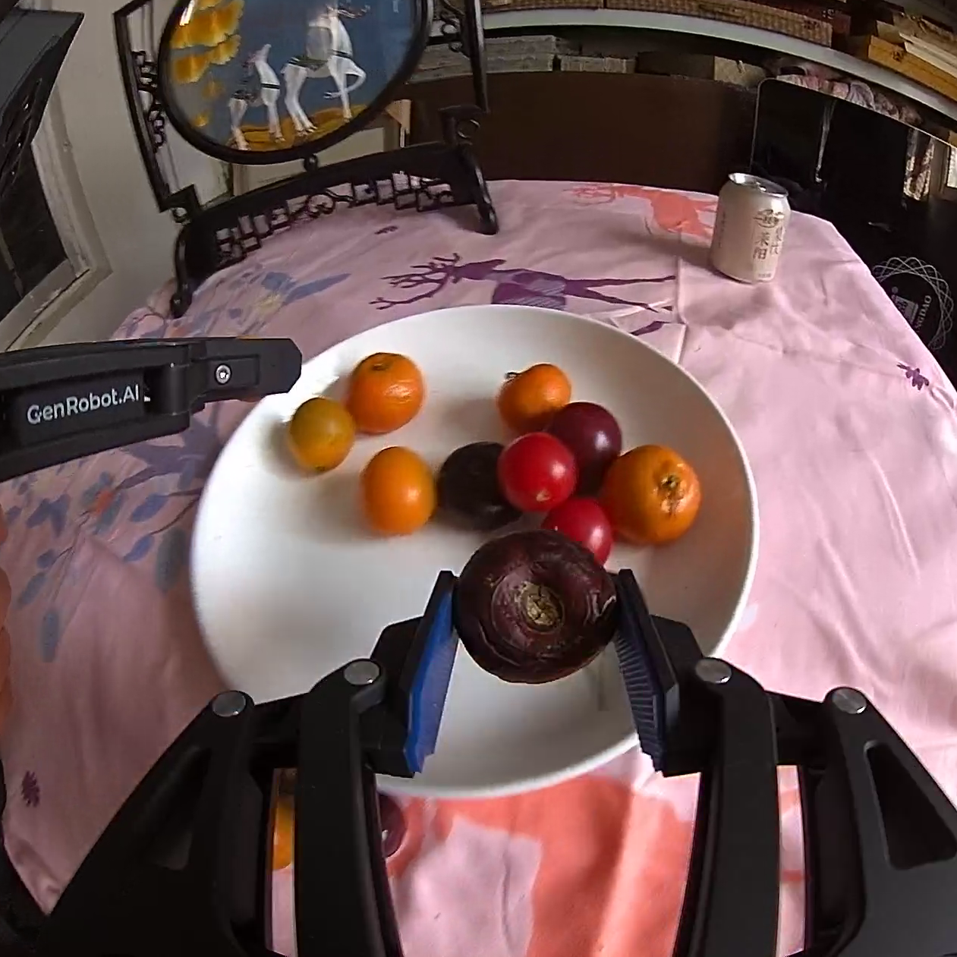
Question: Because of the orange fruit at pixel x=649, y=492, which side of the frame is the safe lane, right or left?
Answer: Left

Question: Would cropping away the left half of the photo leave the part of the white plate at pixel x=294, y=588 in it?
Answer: No

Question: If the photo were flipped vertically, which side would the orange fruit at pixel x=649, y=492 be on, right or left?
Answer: Right

